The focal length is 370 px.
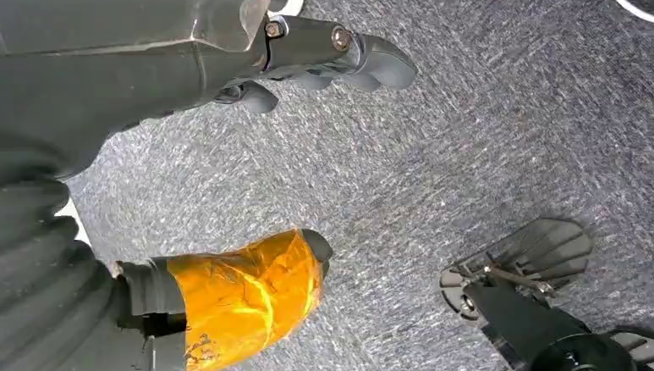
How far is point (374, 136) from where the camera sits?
62.4 centimetres

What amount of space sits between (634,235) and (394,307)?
1.190 feet

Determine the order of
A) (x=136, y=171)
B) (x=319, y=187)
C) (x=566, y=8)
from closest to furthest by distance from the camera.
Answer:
1. (x=566, y=8)
2. (x=319, y=187)
3. (x=136, y=171)

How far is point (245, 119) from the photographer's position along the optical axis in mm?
752

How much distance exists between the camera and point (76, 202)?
119.9 centimetres

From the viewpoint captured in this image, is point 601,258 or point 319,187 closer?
point 601,258

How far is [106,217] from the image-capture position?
3.657 feet

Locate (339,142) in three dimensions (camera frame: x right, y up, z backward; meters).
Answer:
(0.022, 0.077, -0.659)

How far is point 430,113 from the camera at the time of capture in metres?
0.57

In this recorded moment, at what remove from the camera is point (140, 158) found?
0.96m

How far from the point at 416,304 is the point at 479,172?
0.25 meters

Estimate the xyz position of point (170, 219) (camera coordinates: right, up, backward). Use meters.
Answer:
(-0.408, -0.089, -0.947)

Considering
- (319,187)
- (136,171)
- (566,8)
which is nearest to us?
(566,8)

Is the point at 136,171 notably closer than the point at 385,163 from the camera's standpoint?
No

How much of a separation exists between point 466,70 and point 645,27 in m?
0.20

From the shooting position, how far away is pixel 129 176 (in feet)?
3.30

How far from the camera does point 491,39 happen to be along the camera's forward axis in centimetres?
51.2

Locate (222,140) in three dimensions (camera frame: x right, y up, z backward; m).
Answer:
(-0.230, 0.099, -0.798)

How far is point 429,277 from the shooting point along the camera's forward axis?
61.8 cm

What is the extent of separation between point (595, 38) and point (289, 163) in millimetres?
503

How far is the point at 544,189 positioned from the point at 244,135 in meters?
0.55

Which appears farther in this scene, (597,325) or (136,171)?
(136,171)

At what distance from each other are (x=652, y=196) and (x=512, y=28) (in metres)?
0.27
